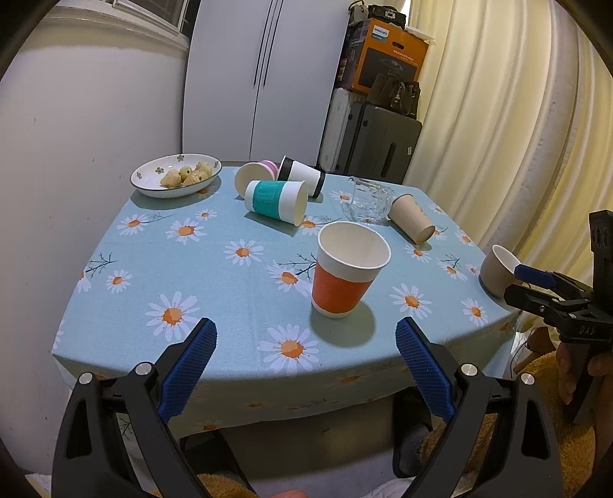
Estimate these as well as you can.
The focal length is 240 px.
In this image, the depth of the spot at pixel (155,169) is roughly 17.5 inches.
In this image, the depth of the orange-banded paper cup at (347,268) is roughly 8.0 inches.
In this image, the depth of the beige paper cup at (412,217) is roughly 16.2 inches.
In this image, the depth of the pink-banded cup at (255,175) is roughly 15.7 inches.
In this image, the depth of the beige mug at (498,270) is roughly 12.7 inches.
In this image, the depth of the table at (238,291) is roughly 10.6 inches.
